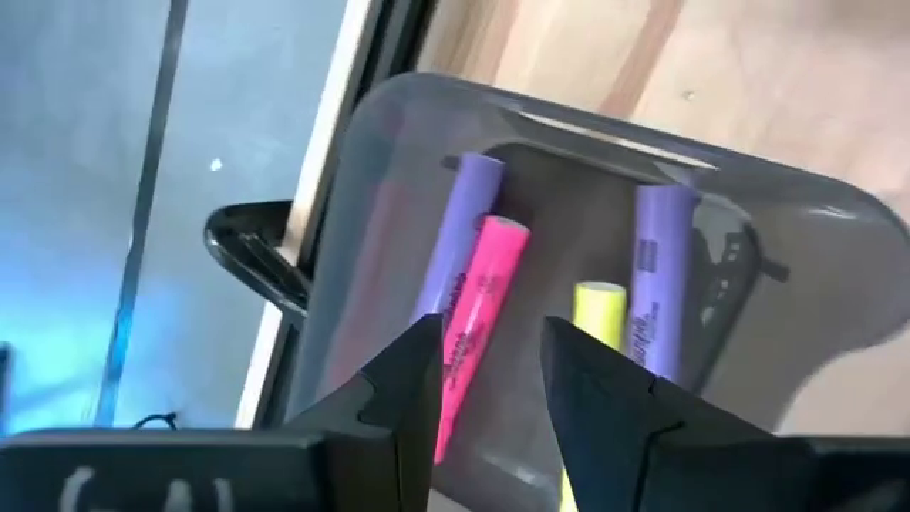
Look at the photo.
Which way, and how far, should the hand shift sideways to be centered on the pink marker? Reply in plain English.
The lateral offset of the pink marker from the gripper fingertips is 0.7 centimetres right.
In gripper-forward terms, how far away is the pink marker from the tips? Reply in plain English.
Along the gripper's pointing direction, the pink marker lies ahead of the fingertips by 7.4 centimetres.
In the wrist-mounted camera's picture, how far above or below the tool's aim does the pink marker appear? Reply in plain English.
For the arm to point straight at the pink marker, its up/down shift in the gripper's own frame is 0.4 centimetres up.
